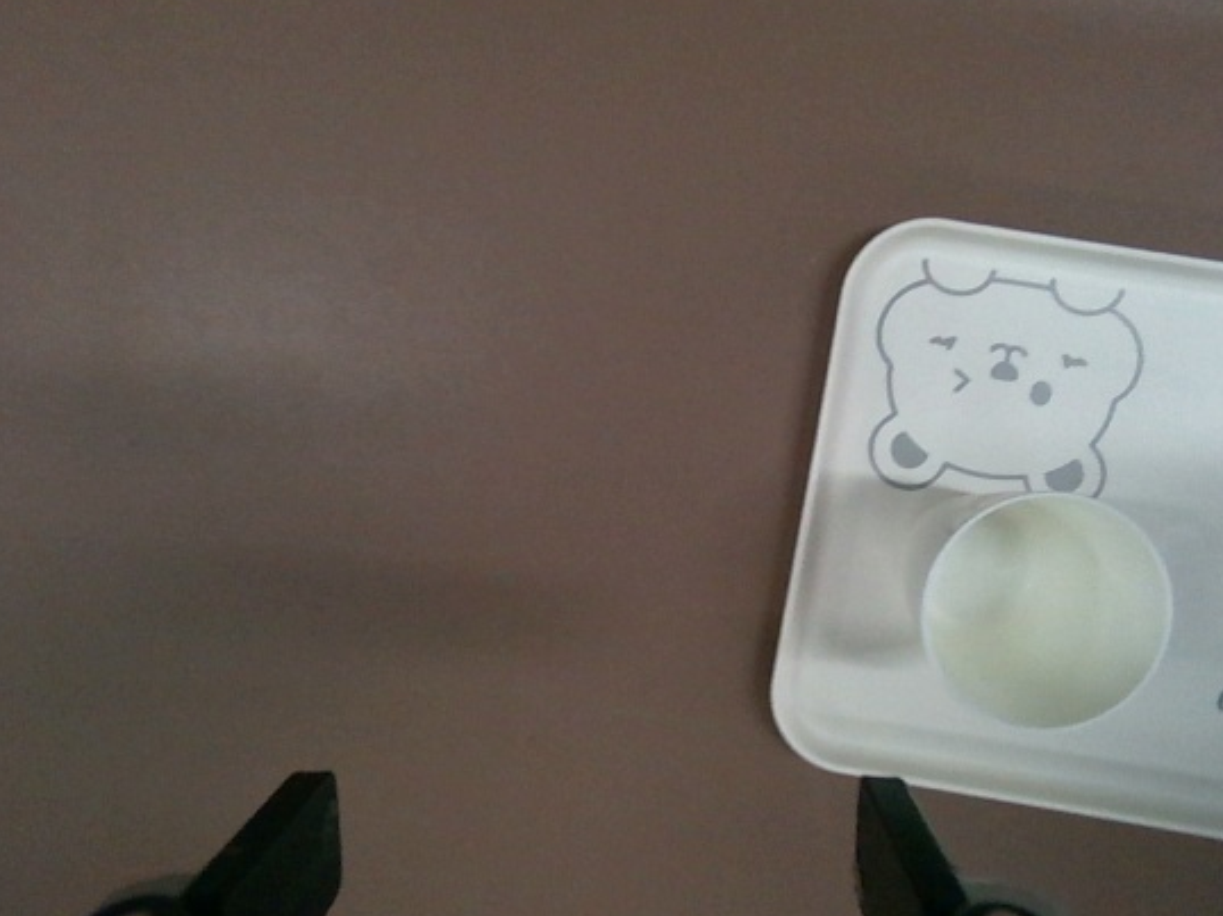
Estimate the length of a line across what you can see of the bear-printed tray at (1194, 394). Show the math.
True size ≈ 22.1 cm
Edge pixels: (1066, 808), (1158, 255)
Size in the image = √((1158 - 1066)² + (808 - 255)²) = 561 px
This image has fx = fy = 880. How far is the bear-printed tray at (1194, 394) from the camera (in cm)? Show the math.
Depth = focal length · true size / size in the image = 880 · 22.1 / 561 = 34.7 cm
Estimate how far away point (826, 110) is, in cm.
34.3
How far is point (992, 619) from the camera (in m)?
0.355
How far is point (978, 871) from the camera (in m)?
0.367
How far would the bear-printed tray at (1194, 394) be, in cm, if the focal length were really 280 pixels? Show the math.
Depth = focal length · true size / size in the image = 280 · 22.1 / 561 = 11.0 cm
